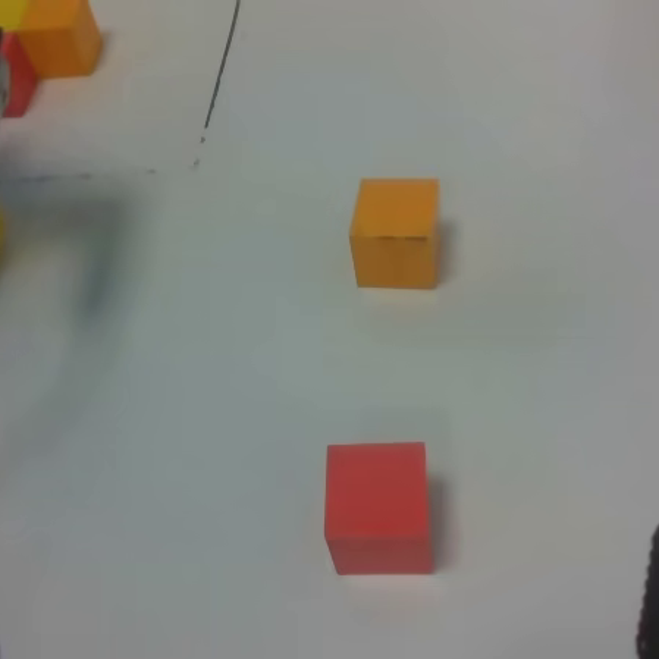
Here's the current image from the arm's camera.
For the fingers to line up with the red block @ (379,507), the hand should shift 0.038 m right.
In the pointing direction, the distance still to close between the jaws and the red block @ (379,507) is 0.201 m.
